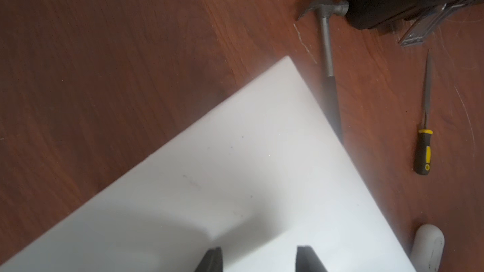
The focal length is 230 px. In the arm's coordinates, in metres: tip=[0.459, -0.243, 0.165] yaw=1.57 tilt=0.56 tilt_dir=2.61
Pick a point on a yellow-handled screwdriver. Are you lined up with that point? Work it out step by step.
Yellow-handled screwdriver: pixel (424, 152)
Where the gripper would land: (256, 241)
Offset right in the image ≈ 0.288 m
Offset up in the image ≈ 0.012 m
Image right, in the arm's axes = (cos(yaw), sin(yaw)) = (cos(1.57), sin(1.57)) = (0.001, 1.000)
Image up, in the arm's axes = (-sin(yaw), cos(yaw)) = (-1.000, 0.001)
Move = offset right * image right + offset up * image up = 0.288 * (0.001, 1.000) + 0.012 * (-1.000, 0.001) = (-0.012, 0.288) m
Target = tip + move = (0.459, -0.243) + (-0.012, 0.288) = (0.447, 0.045) m
Length of the move = sqrt((-0.012)^2 + 0.288^2) = 0.288 m
Lined up (within 0.02 m)? 0.288 >= 0.02, so no
